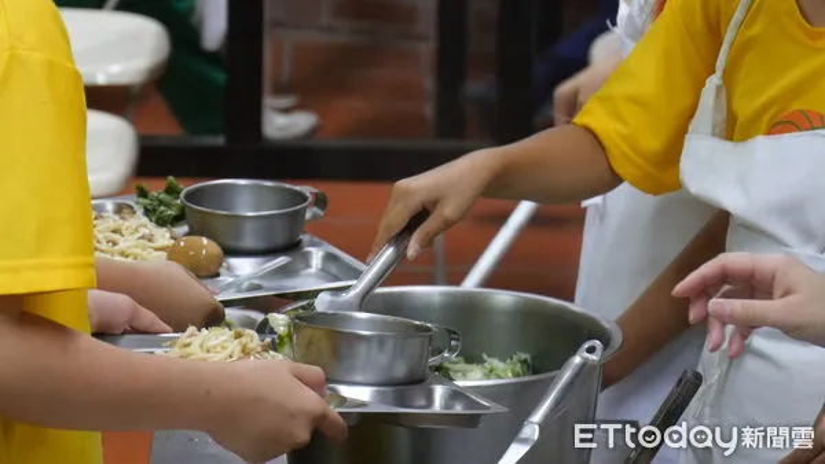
Report the depth value at the cooked noodles at [222, 345]. [m] Format: JSON
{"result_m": 1.89}

how much deeper in the frame is the metal tray at [279, 282] than the small metal bowl at [370, 348]
[m] Format: JSON
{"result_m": 0.43}

is the camera less than 3 m away from the metal ladle at [371, 272]
Format: JSON
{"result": true}

Compute the depth of the chopped greens at [486, 368] in camera coordinates. [m] Format: JSON
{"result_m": 2.02}

From the camera, how far is the spot at [21, 350]? [m] Format: JSON
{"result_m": 1.57}

